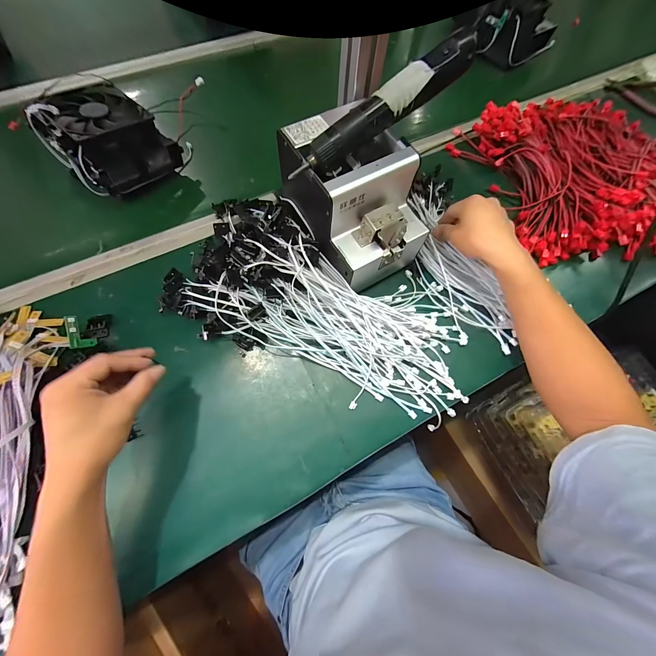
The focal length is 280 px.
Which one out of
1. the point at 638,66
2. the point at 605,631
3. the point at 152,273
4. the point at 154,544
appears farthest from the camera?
the point at 638,66

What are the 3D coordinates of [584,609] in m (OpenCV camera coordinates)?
(0.157, 0.171, 0.172)

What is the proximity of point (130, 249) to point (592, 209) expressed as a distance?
712mm

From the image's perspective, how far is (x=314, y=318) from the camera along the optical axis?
0.375 m

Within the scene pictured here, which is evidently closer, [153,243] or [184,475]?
[184,475]

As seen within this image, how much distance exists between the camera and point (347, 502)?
0.456 meters

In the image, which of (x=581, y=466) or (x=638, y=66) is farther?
(x=638, y=66)

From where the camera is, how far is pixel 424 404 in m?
0.368

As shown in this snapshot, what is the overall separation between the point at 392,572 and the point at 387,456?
0.200 meters

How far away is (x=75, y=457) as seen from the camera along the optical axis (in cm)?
22.4

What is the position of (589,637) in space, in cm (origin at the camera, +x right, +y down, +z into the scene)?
(14.8, 17.5, 16.0)

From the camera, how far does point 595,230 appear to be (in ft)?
1.371

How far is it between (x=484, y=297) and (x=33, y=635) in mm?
562

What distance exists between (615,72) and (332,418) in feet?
3.274

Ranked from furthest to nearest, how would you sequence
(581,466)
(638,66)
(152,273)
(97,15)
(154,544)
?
(97,15) > (638,66) > (152,273) > (154,544) > (581,466)

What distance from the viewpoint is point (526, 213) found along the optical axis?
1.511 ft

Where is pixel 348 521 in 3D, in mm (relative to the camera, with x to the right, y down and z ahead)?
(31, 284, 416)

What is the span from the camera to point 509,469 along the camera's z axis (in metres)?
0.694

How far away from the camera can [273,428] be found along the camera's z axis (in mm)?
354

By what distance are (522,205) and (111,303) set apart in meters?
0.677

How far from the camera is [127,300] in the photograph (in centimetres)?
40.3

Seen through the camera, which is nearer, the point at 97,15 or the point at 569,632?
the point at 569,632

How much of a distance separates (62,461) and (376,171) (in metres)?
0.394
